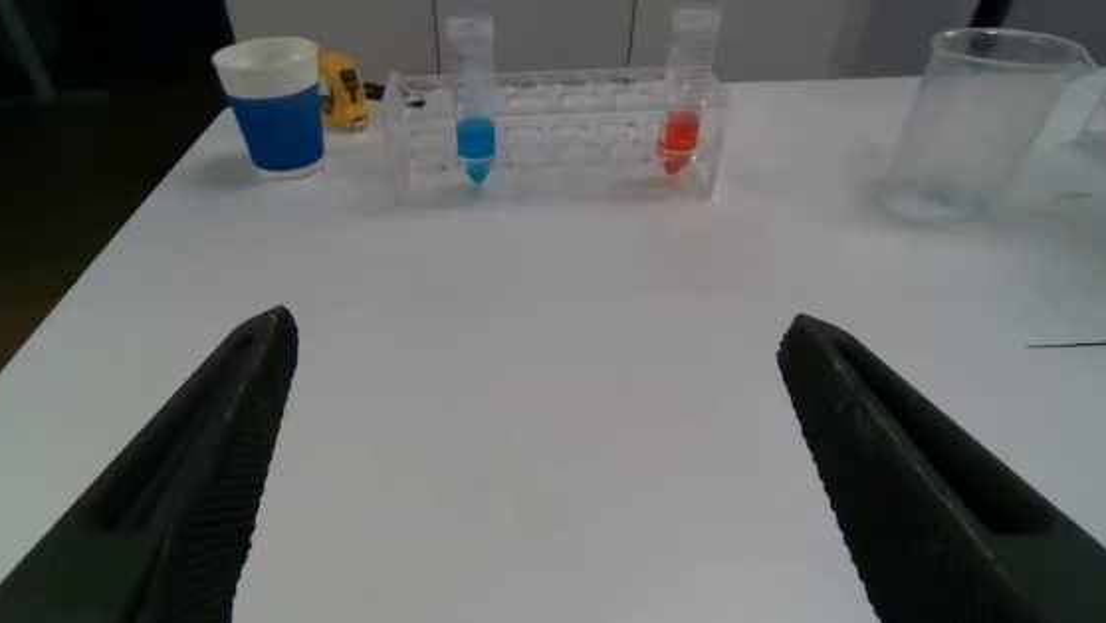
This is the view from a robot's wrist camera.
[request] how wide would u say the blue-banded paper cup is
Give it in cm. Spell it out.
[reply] Six centimetres.
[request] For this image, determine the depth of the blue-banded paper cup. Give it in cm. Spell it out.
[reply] Forty-six centimetres.
